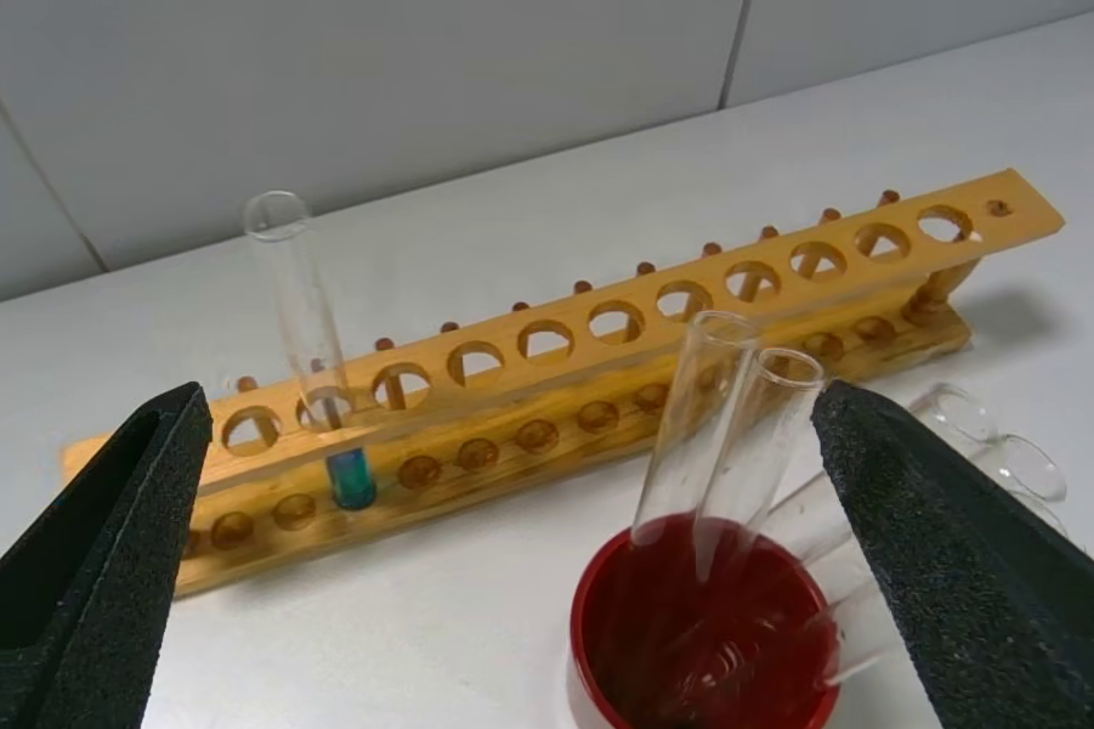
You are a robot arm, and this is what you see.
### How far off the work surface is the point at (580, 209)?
Around 0.0 inches

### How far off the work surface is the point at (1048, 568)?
Around 10.0 inches

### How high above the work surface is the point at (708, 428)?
Around 5.6 inches

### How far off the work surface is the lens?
Around 13.1 inches

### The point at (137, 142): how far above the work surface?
Around 2.9 inches

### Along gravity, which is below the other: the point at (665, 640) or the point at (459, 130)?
The point at (459, 130)

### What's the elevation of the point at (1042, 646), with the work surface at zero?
Around 10.1 inches

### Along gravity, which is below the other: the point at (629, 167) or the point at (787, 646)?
The point at (629, 167)

